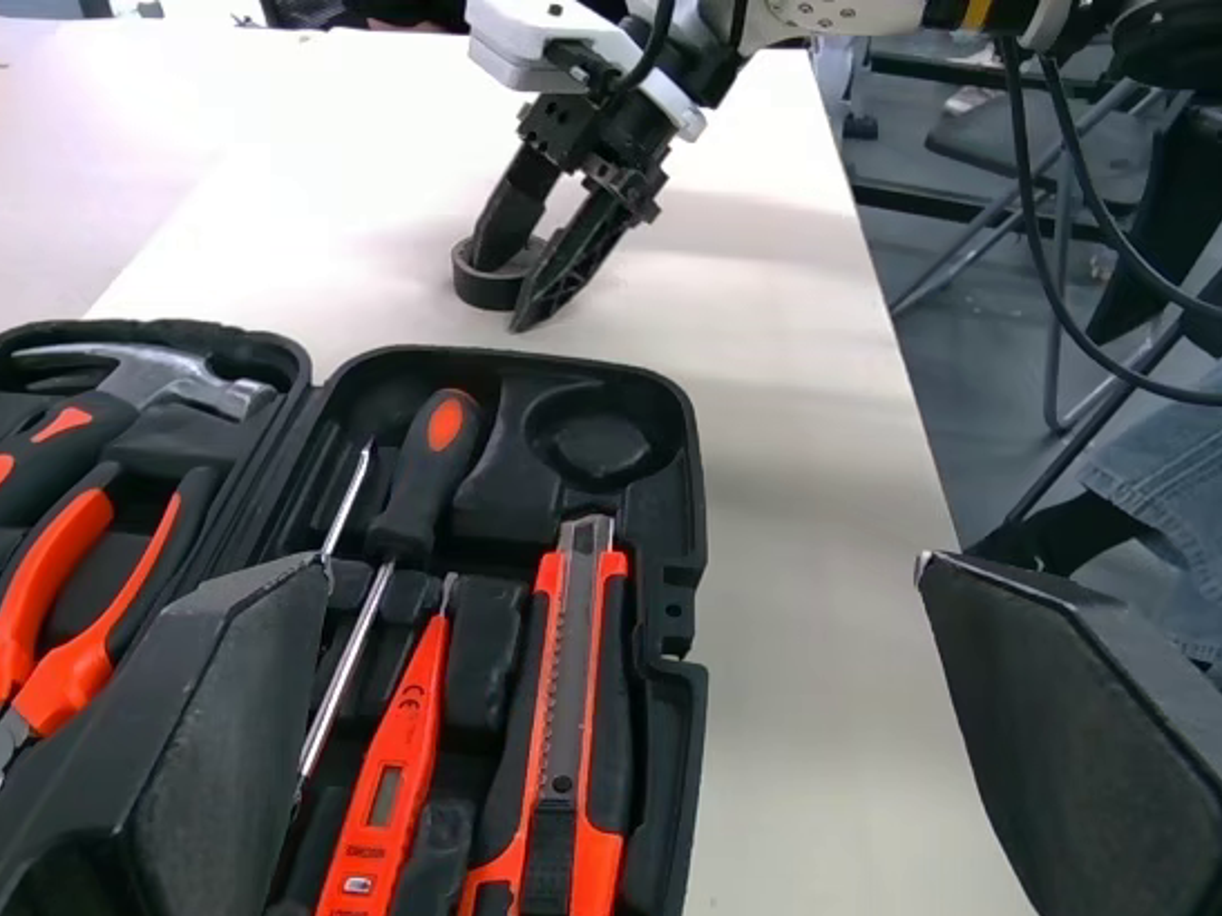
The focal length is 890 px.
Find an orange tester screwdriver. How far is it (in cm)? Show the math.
Pixel: (380, 829)
Endpoints: (353, 794), (419, 815)
Span in pixels = √((419 − 353)² + (815 − 794)²) = 69 px
Physical span ≈ 1.8 cm
Distance from the camera = focal length × physical span / span in pixels = 890 × 1.8 / 69 = 23.2 cm
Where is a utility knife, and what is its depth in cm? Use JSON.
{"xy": [557, 716], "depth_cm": 23.6}
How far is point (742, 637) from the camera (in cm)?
28.3
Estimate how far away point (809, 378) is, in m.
0.385
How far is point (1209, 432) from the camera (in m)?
0.851
